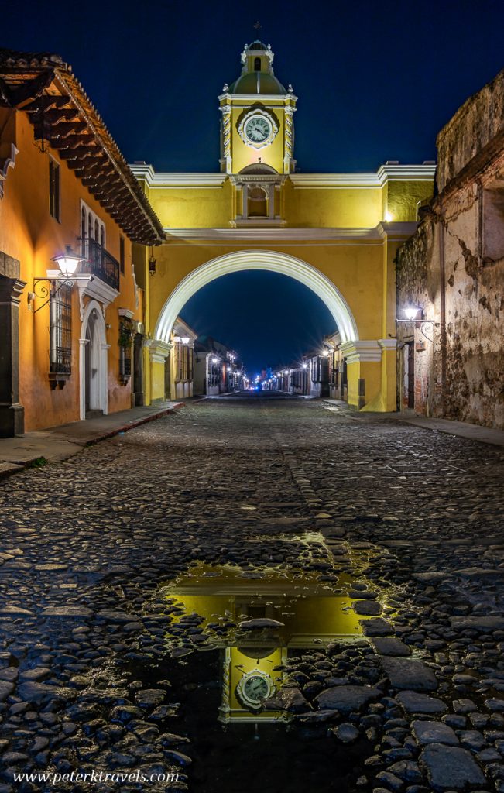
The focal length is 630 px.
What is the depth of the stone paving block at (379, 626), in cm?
288.3
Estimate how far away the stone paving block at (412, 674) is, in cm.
239.3
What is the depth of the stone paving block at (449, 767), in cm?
179.3
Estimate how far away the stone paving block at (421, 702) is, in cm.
217.6
